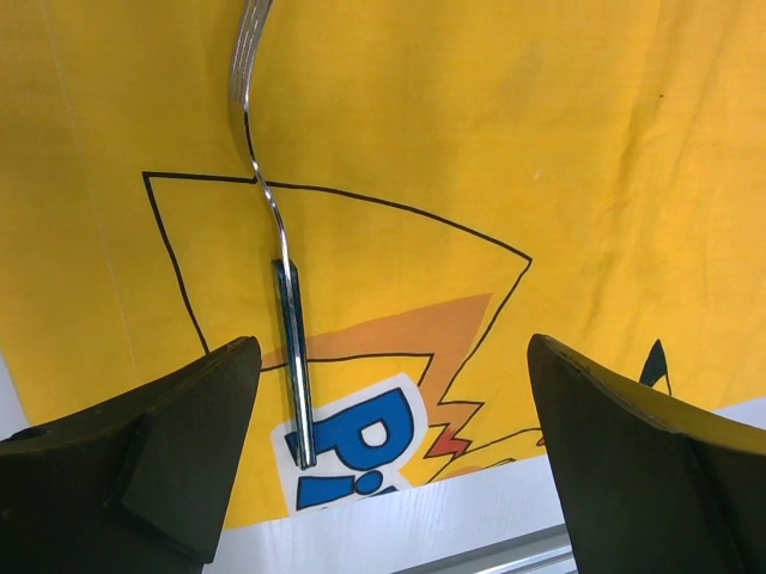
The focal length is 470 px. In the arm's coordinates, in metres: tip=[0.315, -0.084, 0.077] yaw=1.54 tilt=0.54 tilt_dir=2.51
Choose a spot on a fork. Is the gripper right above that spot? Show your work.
Fork: at (243, 142)
Where the gripper would land: (347, 275)
Error right in the image ≈ -0.036 m
Error up in the image ≈ 0.058 m
Image right, in the arm's axes = (cos(yaw), sin(yaw)) = (cos(1.54), sin(1.54)) = (0.031, 1.000)
Image up, in the arm's axes = (-sin(yaw), cos(yaw)) = (-1.000, 0.031)
Move = error right × image right + error up × image up = -0.036 × (0.031, 1.000) + 0.058 × (-1.000, 0.031) = (-0.059, -0.034) m
New position = tip + move = (0.315, -0.084) + (-0.059, -0.034) = (0.256, -0.118) m
Distance to move = √((-0.059)² + (-0.034)²) = 0.068 m
Lined up (within 0.02 m)? 0.068 ≥ 0.02, so no
